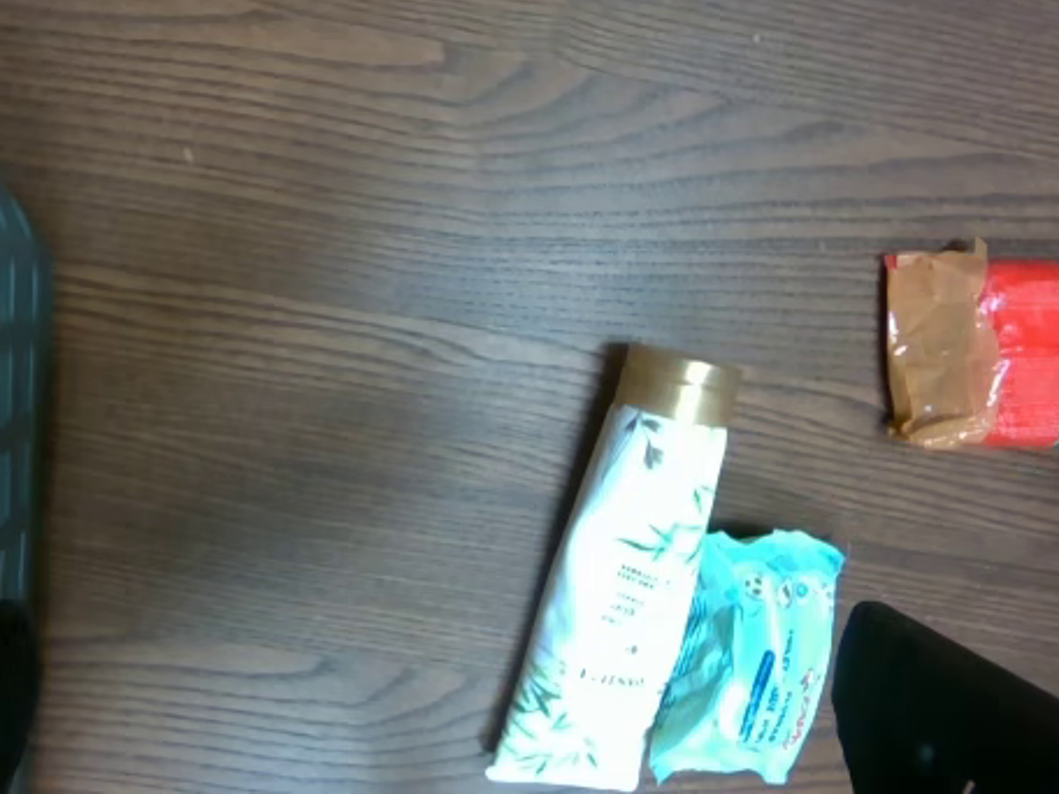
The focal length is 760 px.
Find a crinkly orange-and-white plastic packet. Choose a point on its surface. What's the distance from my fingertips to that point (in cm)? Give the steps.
Where the fingertips would meet: pixel (419, 645), depth ≈ 9.5 cm
Crinkly orange-and-white plastic packet: pixel (1023, 337), depth ≈ 33.0 cm
Forward = object depth - fingertip depth = 33.0 - 9.5 = 23.5 cm
Right of the fingertips ≈ 26.5 cm
Down from the fingertips ≈ -5.2 cm
Distance = √(forward² + right² + down²) = √(23.5² + 26.5² + (-5.2)²) = 35.8 cm
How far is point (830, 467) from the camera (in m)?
0.357
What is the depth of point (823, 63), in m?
0.342
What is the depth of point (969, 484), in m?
0.363
